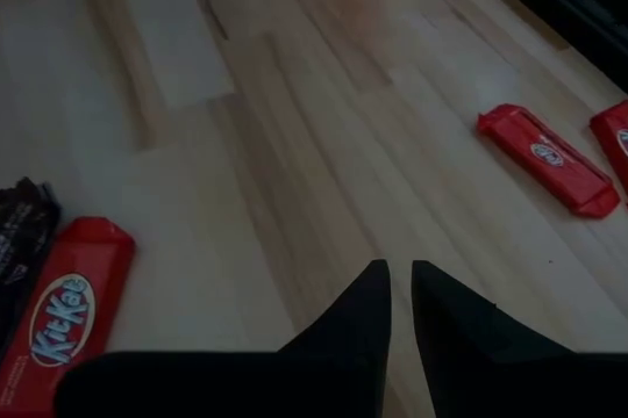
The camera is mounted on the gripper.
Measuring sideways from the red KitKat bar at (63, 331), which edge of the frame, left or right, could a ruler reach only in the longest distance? Right.
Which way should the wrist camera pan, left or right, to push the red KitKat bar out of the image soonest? Right.
